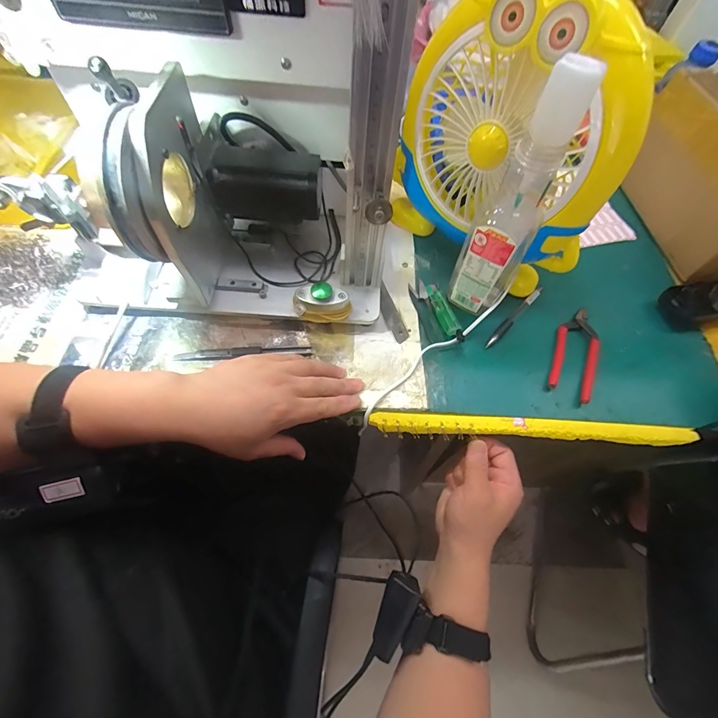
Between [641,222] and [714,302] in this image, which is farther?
[641,222]

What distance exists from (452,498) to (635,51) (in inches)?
16.16

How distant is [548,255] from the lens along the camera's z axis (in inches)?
16.32

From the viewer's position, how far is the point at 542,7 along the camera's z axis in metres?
0.28

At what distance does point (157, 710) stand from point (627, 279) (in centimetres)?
64.7

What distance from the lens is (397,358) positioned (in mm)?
399

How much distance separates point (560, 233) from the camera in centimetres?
38.5

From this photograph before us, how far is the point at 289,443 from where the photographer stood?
0.36 meters

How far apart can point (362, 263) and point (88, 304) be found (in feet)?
1.03

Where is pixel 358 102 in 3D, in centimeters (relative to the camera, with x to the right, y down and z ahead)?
(0.0, -19.0, 26.3)

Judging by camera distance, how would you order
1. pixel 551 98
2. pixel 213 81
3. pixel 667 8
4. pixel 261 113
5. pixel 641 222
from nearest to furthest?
pixel 551 98 < pixel 213 81 < pixel 261 113 < pixel 641 222 < pixel 667 8

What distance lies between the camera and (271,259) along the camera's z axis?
44.3 cm

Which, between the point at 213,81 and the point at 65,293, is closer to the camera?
the point at 213,81

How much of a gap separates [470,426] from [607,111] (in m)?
0.30

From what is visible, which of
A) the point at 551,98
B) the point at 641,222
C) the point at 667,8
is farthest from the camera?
the point at 667,8

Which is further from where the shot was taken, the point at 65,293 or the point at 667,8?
the point at 667,8

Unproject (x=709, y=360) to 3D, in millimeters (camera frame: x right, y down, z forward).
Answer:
(430, 2, 436)

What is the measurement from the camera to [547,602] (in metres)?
0.94

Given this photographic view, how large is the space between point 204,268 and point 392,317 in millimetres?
218

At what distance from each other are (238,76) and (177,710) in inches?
18.81

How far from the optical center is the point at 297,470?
0.50m

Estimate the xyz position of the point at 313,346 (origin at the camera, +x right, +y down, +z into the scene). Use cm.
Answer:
(-5.3, -1.5, 41.4)

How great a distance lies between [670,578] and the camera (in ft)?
1.90
